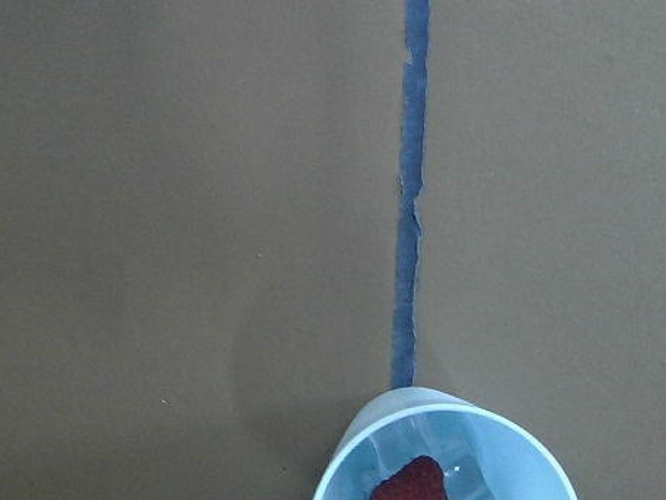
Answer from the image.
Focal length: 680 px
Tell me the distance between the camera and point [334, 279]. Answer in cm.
27.1 centimeters
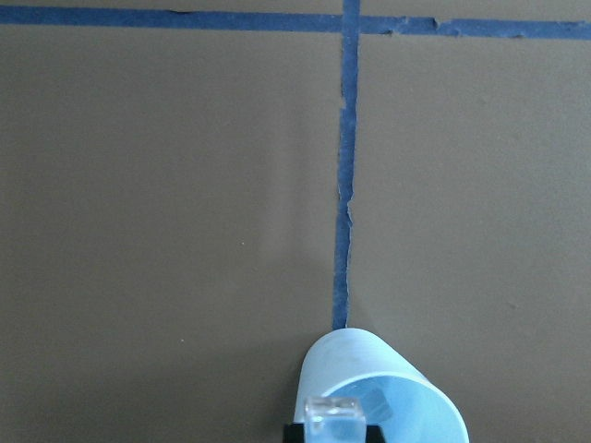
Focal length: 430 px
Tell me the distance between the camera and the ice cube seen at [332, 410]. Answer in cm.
14.9 centimeters
